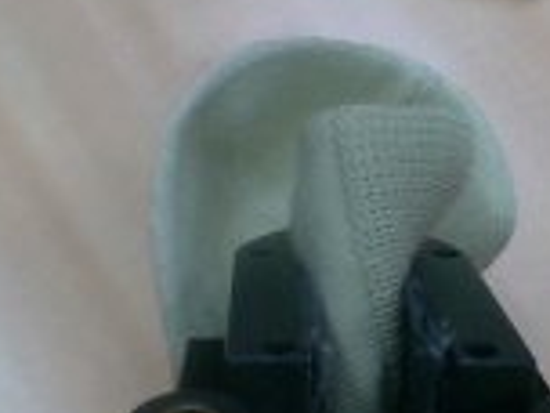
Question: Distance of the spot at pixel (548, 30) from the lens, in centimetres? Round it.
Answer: 21 centimetres.

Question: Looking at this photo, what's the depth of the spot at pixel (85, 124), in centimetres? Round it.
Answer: 18 centimetres.

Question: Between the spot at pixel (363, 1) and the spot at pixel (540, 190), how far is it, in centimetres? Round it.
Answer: 7 centimetres.

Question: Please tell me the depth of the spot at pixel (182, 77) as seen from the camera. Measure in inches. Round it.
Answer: 8 inches.

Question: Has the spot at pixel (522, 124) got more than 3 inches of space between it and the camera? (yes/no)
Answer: Yes.

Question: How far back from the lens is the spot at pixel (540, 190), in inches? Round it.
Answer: 7 inches.

